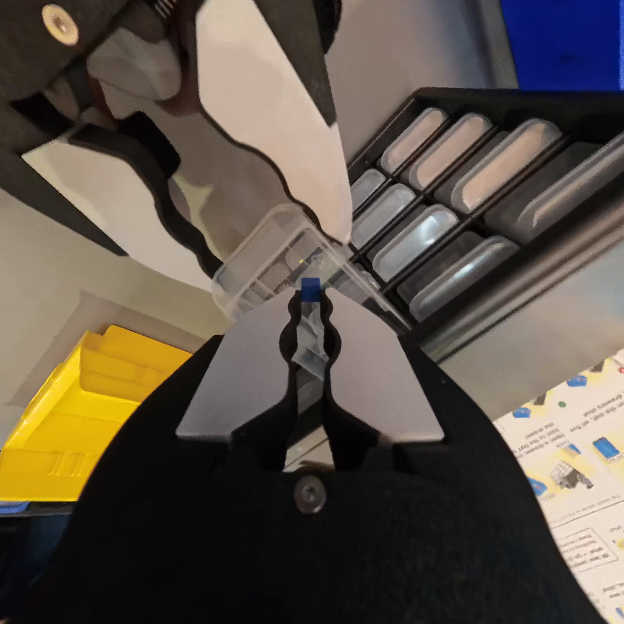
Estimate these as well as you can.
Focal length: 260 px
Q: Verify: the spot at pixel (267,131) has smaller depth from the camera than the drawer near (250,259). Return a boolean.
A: true
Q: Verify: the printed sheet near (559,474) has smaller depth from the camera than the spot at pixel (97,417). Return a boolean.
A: true
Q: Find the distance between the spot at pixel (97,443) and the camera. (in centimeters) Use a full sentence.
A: The spot at pixel (97,443) is at a depth of 37.6 cm.
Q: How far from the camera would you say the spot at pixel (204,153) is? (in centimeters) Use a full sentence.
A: In this image, the depth of the spot at pixel (204,153) is roughly 22.8 cm.
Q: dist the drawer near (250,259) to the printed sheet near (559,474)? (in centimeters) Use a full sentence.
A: The real-world distance between the drawer near (250,259) and the printed sheet near (559,474) is approximately 39.7 cm.
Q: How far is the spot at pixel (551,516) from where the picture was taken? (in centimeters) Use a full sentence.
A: The z-distance from the camera to the spot at pixel (551,516) is 28.9 cm.
